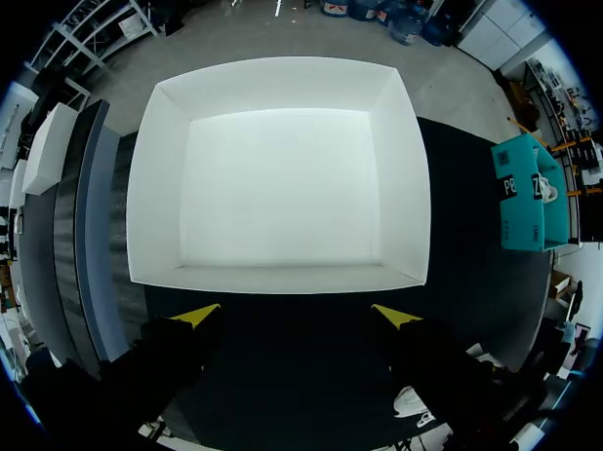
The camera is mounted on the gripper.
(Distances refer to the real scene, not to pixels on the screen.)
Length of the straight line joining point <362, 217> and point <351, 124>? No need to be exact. It's about 182 mm.
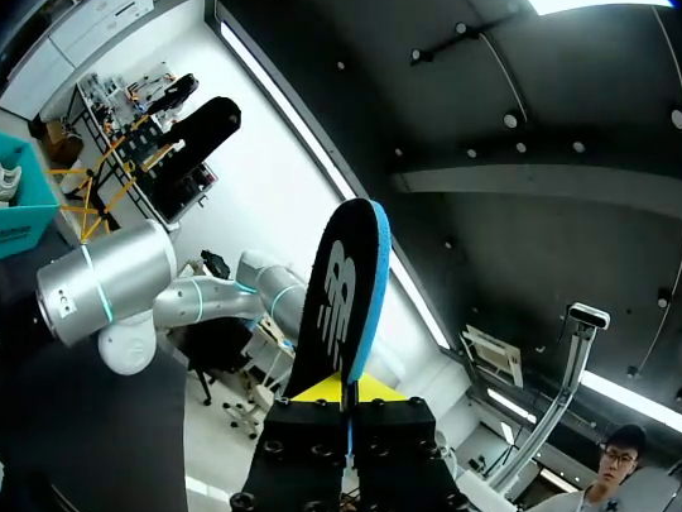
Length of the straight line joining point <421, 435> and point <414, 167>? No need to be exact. It's about 3032 mm.
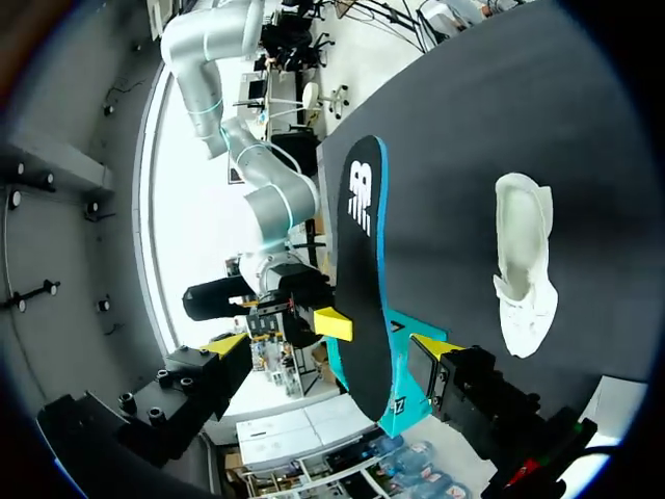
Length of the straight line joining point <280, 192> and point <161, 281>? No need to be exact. It's about 3242 mm.
